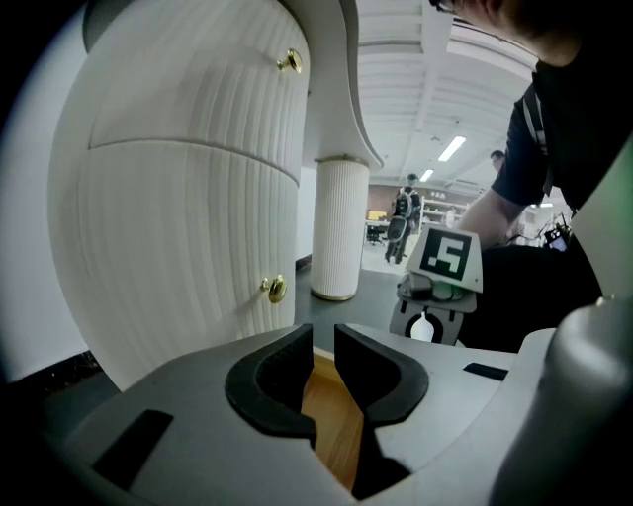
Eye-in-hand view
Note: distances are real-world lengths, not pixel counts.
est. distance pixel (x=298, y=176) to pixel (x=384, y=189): 6.251 m
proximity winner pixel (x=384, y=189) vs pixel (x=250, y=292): Pixel (x=250, y=292)
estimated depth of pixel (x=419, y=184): 4.635 m
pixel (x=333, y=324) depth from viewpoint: 0.598 m
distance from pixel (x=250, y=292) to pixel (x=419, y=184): 6.436 m
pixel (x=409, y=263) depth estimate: 0.168 m
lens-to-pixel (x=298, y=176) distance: 0.199 m
